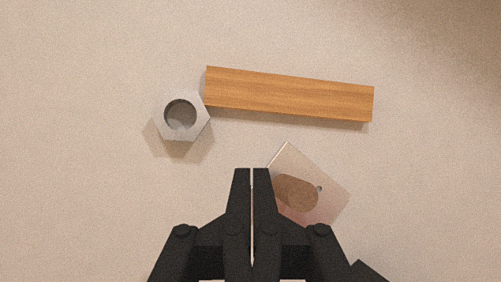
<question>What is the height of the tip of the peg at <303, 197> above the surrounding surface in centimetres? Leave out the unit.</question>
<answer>4.9</answer>
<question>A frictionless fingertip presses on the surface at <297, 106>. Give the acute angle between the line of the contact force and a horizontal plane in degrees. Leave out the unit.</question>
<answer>90</answer>
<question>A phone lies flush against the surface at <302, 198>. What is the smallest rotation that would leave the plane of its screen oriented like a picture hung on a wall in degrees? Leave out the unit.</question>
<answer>90</answer>
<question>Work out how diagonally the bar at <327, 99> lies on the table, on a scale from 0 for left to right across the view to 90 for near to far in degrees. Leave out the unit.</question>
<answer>4</answer>
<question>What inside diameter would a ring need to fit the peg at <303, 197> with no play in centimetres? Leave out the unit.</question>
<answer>2.1</answer>
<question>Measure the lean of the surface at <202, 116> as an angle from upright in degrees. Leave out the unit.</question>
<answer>90</answer>
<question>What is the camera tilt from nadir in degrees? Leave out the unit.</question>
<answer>10</answer>
